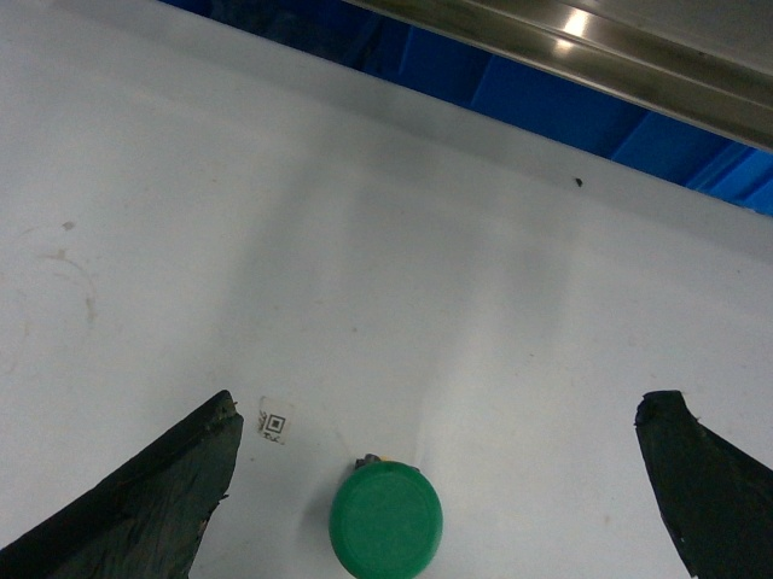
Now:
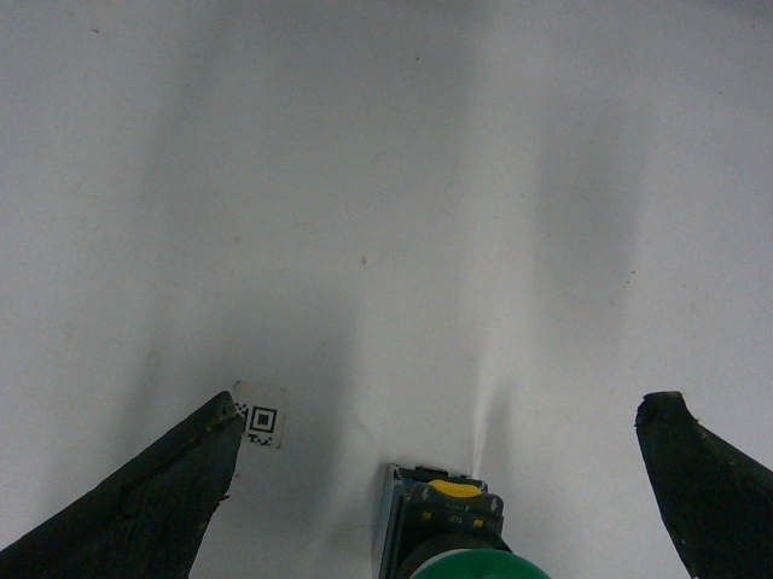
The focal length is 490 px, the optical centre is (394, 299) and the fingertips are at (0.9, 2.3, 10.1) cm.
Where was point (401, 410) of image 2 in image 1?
[368, 428]
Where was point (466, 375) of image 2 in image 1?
[415, 409]
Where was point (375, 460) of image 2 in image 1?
[345, 460]
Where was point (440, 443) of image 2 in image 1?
[391, 453]
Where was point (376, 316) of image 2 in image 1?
[359, 365]
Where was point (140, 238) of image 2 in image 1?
[216, 300]
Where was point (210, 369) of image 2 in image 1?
[246, 387]
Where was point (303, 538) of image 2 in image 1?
[290, 511]
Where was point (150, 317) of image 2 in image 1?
[212, 349]
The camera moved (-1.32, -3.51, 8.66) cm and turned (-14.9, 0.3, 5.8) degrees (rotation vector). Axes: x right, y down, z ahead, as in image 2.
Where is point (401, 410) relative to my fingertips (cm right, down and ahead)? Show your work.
Match in image 1: (368, 428)
Lens distortion: small
Without the rotation = (368, 428) rotated by (14.9, -0.3, -5.8) degrees = (373, 300)
Disparity in y = 300 − 410 = -110 px
Pixels from centre = 300 − 299 = 1 px
Depth = (focal length × move down − pixels from centre × move ahead) ÷ disparity = (490 × (-3.51) − 1 × 8.66) ÷ (-110) = (-1719.9 − 8.66) ÷ (-110) = -1728.56 ÷ (-110) = 15.7 cm
Right of the camera = (x − centre x) × depth ÷ focal length = (401 − 394) × 15.7 ÷ 490 = 0.2 cm
Down from the camera = (y − centre y) × depth ÷ focal length = (410 − 299) × 15.7 ÷ 490 = 3.6 cm
Offset = (right, down, depth) − fingertips = (0.2, 3.6, 15.7) − (0.9, 2.3, 10.1) = (-0.7, 1.3, 5.6) cm
Would closing now pinch that exact spot? no
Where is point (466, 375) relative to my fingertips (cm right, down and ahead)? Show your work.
Match in image 1: (415, 409)
Lens distortion: small
Without the rotation = (415, 409) rotated by (14.9, -0.3, -5.8) degrees = (416, 277)
Disparity in y = 277 − 375 = -98 px
Pixels from centre = 277 − 299 = -22 px
Depth = (focal length × move down − pixels from centre × move ahead) ÷ disparity = (490 × (-3.51) − (-22) × 8.66) ÷ (-98) = (-1719.9 − (-190.52)) ÷ (-98) = -1529.38 ÷ (-98) = 15.6 cm
Right of the camera = (x − centre x) × depth ÷ focal length = (466 − 394) × 15.6 ÷ 490 = 2.3 cm
Down from the camera = (y − centre y) × depth ÷ focal length = (375 − 299) × 15.6 ÷ 490 = 2.4 cm
Offset = (right, down, depth) − fingertips = (2.3, 2.4, 15.6) − (0.9, 2.3, 10.1) = (1.4, 0.1, 5.5) cm
Would closing now pinch that exact spot? no
